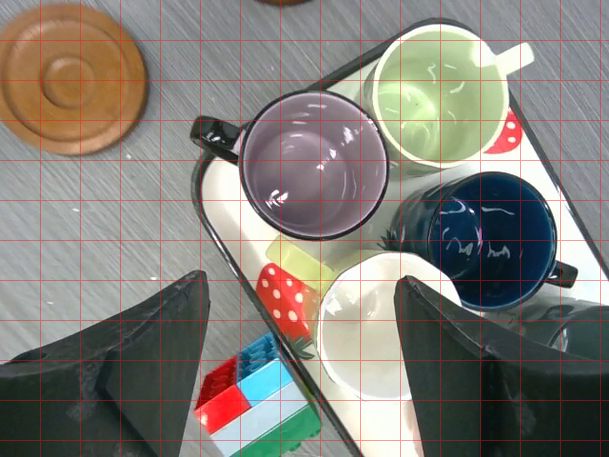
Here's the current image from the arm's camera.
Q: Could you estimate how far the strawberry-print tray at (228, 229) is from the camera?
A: 0.323 m.
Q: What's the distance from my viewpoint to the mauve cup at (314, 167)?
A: 0.316 m.
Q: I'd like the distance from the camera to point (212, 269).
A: 0.324 m.
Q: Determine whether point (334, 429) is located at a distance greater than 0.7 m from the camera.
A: No.
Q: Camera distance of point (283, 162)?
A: 0.326 m.
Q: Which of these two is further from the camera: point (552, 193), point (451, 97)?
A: Point (552, 193).
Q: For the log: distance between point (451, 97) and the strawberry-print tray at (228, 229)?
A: 0.195 m.
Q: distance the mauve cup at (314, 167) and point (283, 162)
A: 0.027 m.
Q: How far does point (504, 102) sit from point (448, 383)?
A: 0.219 m.
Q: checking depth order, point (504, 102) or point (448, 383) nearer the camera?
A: Point (448, 383).
